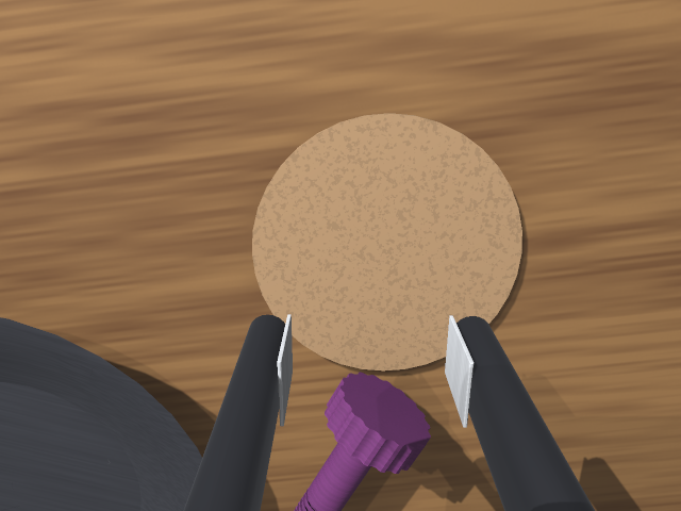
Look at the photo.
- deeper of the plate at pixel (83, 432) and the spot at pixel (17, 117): the plate at pixel (83, 432)
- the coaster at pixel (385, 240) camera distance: 7.4 inches
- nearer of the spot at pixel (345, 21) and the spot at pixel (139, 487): the spot at pixel (345, 21)
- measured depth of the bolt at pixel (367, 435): 7.0 inches
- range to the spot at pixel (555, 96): 6.9 inches
